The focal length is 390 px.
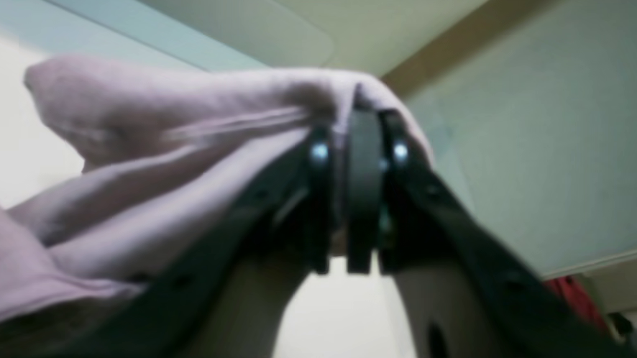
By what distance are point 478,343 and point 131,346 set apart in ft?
0.164

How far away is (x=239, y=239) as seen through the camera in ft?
0.239

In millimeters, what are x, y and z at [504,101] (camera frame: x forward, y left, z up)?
(595, -296, 123)

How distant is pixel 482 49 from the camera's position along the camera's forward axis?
2.051 feet

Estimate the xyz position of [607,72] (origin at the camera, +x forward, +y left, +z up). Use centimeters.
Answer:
(48.6, -38.7, 14.3)

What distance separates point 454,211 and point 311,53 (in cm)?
52.3

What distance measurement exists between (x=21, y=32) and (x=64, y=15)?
0.155 feet

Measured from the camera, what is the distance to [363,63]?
0.606 meters

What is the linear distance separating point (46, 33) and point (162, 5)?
0.133m

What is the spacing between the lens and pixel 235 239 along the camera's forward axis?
0.239 ft

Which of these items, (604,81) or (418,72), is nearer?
(604,81)

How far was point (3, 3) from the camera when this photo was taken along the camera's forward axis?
362mm

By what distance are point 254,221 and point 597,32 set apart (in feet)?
2.003

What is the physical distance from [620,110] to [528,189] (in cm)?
15.9

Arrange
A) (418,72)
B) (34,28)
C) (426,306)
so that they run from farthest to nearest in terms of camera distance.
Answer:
(418,72), (34,28), (426,306)

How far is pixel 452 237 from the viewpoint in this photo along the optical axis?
7.0 cm

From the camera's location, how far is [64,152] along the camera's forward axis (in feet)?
1.129

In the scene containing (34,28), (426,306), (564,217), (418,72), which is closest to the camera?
(426,306)

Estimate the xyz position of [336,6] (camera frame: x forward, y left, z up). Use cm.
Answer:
(49.2, -2.4, 22.3)

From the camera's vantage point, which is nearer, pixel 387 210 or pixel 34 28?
pixel 387 210

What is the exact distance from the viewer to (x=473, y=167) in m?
0.629

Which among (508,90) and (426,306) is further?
(508,90)

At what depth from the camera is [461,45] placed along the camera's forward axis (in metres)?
0.652
